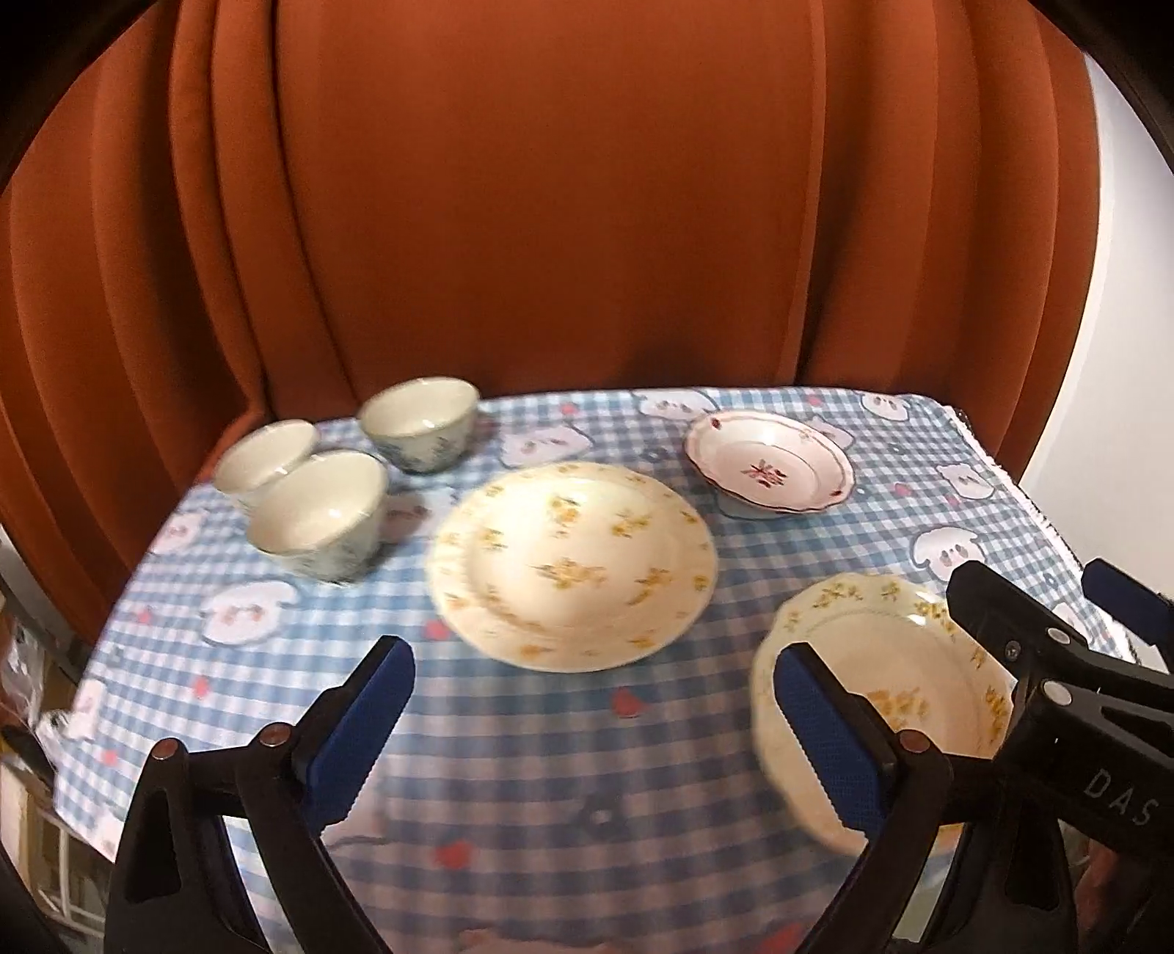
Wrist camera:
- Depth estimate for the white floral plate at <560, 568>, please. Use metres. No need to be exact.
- Roughly 0.34 metres.
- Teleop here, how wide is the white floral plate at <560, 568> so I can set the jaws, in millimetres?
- Roughly 203 millimetres.
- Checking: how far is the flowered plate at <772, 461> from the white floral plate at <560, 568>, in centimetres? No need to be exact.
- Roughly 26 centimetres.
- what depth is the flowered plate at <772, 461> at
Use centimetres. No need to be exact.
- Roughly 45 centimetres.
